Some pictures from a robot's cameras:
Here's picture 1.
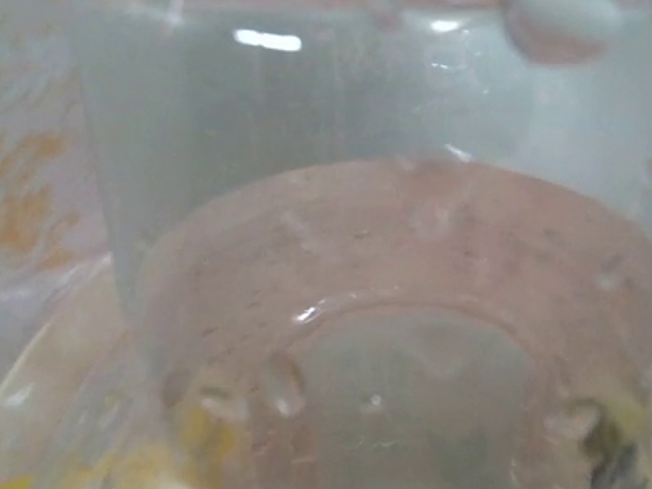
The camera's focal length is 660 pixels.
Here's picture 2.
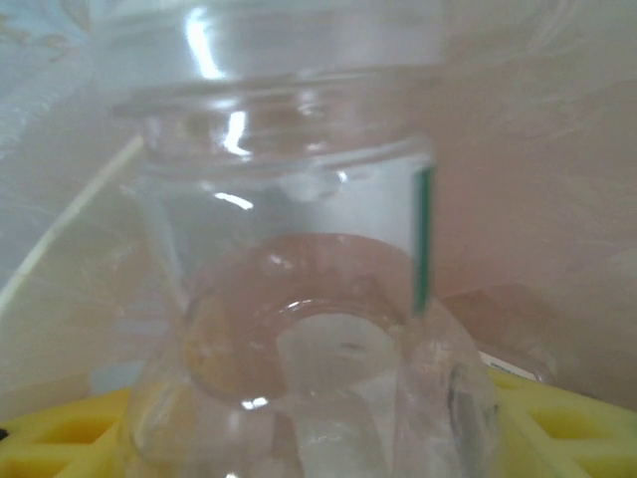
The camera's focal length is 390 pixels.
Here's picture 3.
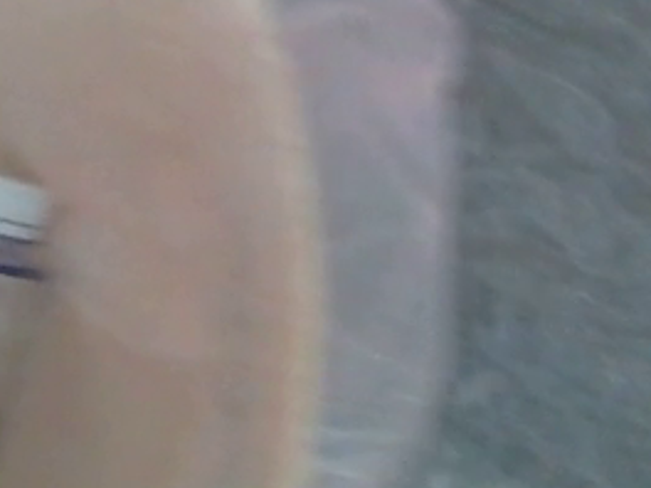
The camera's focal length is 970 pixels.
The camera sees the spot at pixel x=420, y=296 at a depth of 146 mm.
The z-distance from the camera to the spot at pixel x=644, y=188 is 507 mm.
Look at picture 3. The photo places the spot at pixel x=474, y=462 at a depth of 454 mm.
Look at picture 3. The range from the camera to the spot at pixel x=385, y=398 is 142 mm.
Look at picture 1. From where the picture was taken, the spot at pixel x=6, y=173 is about 190 mm away.
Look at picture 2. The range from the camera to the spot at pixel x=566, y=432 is 69 mm.
